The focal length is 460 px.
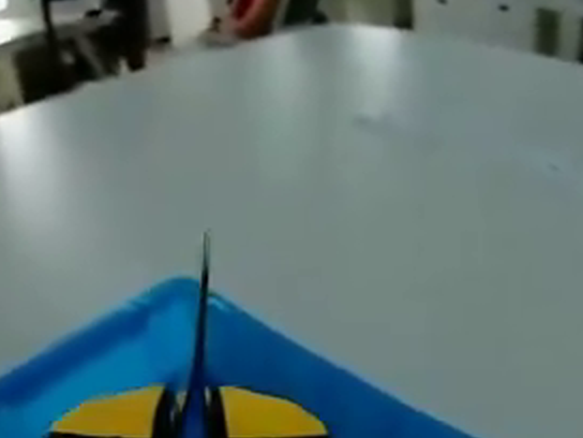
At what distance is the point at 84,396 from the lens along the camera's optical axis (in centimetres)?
16.4

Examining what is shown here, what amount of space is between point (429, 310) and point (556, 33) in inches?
114.48

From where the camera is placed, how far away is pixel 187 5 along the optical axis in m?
3.592

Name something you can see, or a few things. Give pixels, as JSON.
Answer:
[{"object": "metal tweezers", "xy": [202, 333]}]

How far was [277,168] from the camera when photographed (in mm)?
402

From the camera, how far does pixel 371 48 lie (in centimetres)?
83.1

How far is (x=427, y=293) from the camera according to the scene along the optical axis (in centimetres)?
26.1

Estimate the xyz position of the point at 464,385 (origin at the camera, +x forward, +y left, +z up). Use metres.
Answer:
(0.203, -0.088, -0.082)

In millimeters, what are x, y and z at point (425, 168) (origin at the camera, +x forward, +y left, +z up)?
(396, -122, 42)

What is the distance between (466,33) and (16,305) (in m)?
2.481

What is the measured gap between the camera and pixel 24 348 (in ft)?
0.704

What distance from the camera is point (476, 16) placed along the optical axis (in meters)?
2.107

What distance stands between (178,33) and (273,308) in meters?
4.123

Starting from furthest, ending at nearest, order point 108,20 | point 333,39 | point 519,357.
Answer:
point 108,20, point 333,39, point 519,357

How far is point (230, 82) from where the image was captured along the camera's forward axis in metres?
0.651

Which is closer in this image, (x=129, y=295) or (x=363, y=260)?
(x=129, y=295)

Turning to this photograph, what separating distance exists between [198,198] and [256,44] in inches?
25.50

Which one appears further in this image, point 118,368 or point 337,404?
point 118,368
